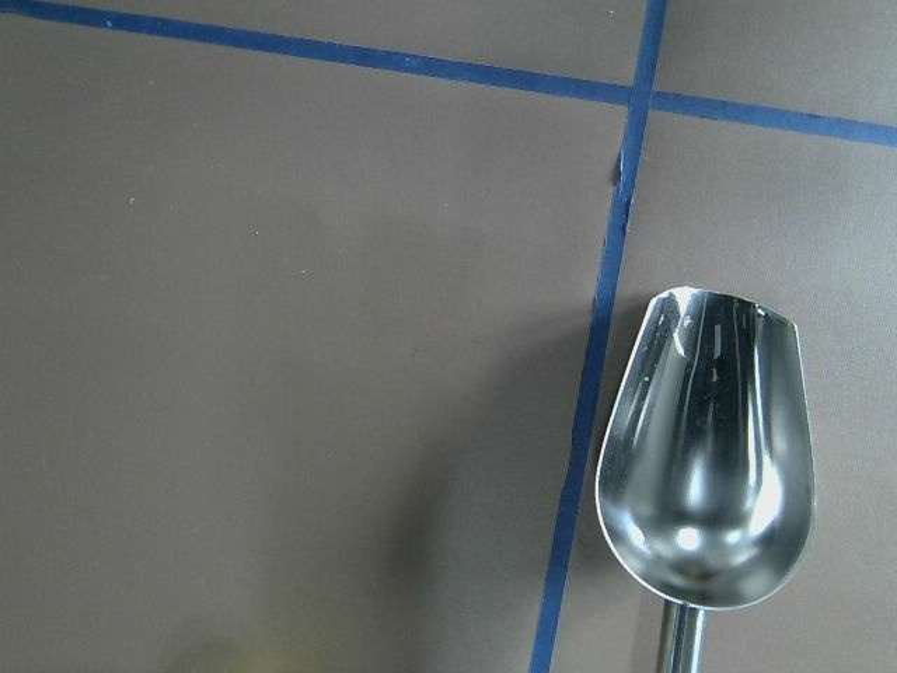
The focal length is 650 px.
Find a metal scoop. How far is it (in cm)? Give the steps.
Location: (709, 450)
Endpoints: (596, 480), (813, 480)
Apparent span = 813 − 596 = 217 px
Actual span ≈ 9.9 cm
Depth = focal length × actual span ÷ apparent span = 650 × 9.9 ÷ 217 = 29.7 cm
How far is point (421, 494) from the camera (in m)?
0.34
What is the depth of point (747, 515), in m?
0.30
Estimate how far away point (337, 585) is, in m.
0.34
